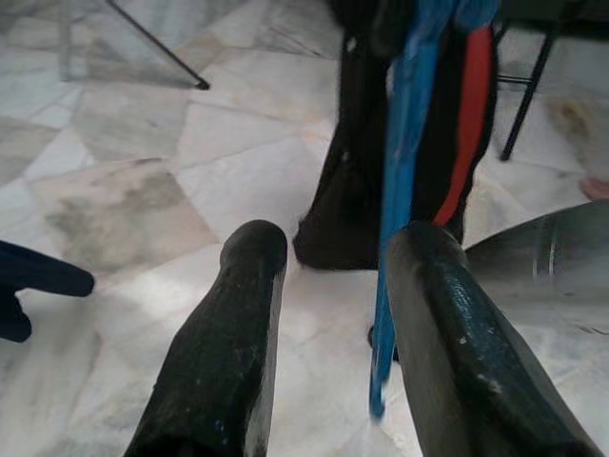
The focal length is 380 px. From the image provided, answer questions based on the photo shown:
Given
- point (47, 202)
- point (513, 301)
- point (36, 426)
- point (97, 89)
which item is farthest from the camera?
point (97, 89)

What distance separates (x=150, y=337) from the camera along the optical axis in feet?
2.589

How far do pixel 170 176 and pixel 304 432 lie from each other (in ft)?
2.171

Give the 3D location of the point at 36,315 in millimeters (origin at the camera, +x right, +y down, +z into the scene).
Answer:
(-581, 184, 814)

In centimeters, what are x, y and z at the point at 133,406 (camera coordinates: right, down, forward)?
(-33.3, 34.0, 73.1)

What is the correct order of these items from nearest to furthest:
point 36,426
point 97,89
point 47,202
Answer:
1. point 36,426
2. point 47,202
3. point 97,89

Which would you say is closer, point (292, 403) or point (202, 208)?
point (292, 403)

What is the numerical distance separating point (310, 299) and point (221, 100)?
2.033 ft

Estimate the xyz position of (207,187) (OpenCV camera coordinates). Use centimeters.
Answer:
(-24.3, -10.7, 94.5)

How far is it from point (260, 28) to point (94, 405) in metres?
1.112

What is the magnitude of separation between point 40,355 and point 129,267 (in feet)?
0.799

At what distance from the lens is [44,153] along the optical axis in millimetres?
990

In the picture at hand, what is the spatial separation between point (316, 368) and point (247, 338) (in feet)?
2.386

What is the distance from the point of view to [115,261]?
2.830ft

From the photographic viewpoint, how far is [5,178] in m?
0.959

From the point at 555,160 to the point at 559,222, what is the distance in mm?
900

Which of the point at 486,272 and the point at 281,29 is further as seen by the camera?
the point at 281,29

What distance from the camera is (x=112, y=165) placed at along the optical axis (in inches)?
38.28

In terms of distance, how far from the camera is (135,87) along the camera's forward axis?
1087 millimetres

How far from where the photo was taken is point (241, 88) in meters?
1.085

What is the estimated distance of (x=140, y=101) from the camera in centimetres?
106.3

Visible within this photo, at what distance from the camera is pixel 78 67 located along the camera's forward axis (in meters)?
1.122

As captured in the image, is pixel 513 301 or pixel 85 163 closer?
pixel 513 301
